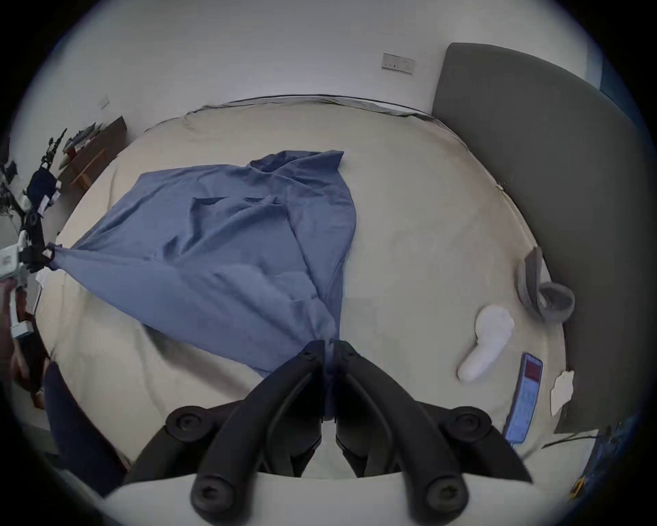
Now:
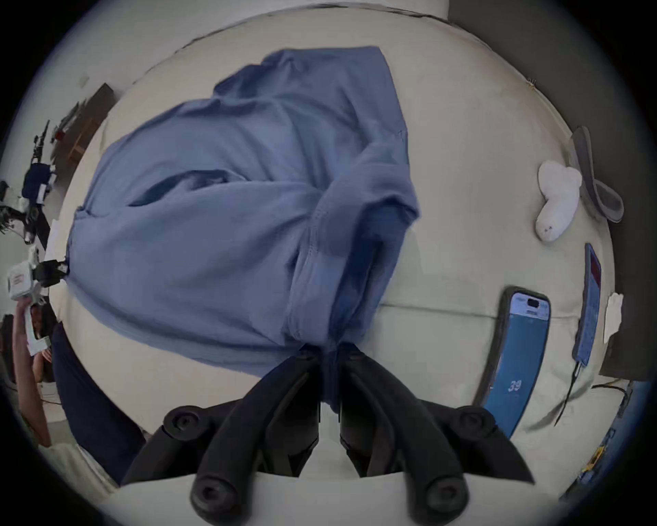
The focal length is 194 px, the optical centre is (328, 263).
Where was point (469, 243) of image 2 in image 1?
hidden
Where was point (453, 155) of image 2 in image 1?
[388, 334]
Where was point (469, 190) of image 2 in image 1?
[394, 361]
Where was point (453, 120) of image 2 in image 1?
[398, 294]
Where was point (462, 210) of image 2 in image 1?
hidden
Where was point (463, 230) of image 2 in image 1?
hidden
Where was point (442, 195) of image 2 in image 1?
hidden
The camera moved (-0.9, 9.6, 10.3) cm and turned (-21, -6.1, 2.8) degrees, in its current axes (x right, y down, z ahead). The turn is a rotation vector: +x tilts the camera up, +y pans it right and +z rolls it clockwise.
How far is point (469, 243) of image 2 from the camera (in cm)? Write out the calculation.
In image 1: hidden, so can't triangulate
Depth by eye ≈ 12.6 cm
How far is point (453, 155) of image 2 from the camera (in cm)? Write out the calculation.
In image 1: (388, 334)
Lens distortion: too large to triangulate
Depth by eye ≈ 13.4 cm
